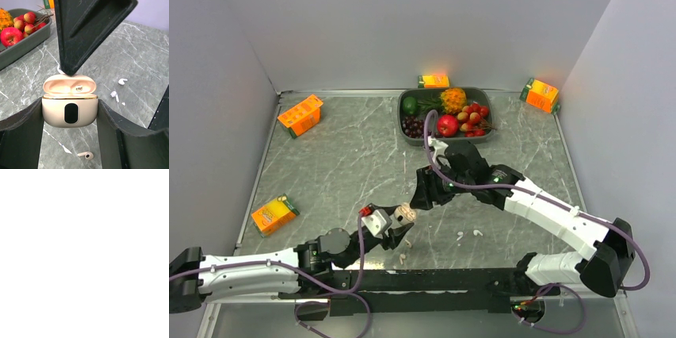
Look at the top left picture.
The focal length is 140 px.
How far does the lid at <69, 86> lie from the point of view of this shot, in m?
0.132 m.
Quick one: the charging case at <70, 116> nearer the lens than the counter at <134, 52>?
Yes.
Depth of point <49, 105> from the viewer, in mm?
118 mm or so.
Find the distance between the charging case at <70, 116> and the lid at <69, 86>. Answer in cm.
roughly 2.9 cm
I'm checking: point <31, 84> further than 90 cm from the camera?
No.
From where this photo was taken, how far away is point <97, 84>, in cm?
That's 39.8 cm.
